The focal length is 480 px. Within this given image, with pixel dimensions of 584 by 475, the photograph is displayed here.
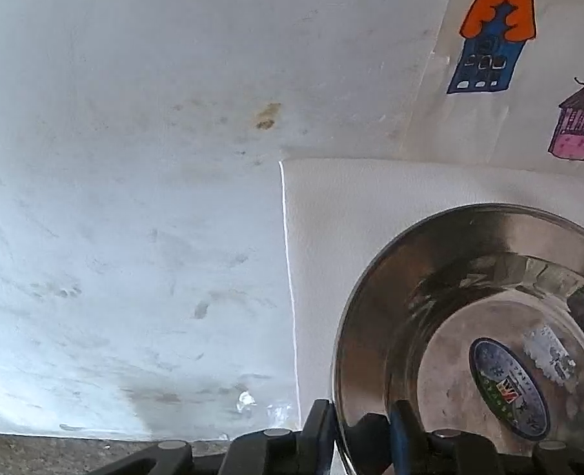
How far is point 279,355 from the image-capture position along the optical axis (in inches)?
20.02

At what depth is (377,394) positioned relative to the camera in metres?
0.155

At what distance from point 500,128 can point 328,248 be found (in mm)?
134

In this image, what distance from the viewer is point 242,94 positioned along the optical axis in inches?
10.17

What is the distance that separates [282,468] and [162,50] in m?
0.214

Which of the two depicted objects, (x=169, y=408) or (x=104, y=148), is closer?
(x=104, y=148)

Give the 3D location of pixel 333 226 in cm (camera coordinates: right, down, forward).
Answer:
(2.2, -0.6, 25.7)

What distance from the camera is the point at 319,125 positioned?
0.905 feet

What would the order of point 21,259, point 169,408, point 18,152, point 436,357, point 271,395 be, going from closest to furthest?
point 436,357
point 18,152
point 21,259
point 271,395
point 169,408

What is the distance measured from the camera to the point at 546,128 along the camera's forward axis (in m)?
0.272

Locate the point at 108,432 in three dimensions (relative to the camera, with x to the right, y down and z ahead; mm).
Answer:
(-323, 318, 733)

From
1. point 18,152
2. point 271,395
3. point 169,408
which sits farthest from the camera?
point 169,408

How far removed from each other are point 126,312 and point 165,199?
0.160 m

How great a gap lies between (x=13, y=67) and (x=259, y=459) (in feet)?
0.824

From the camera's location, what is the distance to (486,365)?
0.575 feet

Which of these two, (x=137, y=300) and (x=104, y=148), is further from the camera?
(x=137, y=300)

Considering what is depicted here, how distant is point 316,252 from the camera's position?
24.7 cm

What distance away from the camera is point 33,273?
374 millimetres

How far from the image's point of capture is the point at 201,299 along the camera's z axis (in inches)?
16.41

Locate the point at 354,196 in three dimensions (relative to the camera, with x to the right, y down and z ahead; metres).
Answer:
(0.035, -0.023, 0.270)

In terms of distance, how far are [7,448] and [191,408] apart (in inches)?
18.22

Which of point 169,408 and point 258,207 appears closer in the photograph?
point 258,207

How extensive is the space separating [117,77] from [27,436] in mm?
806
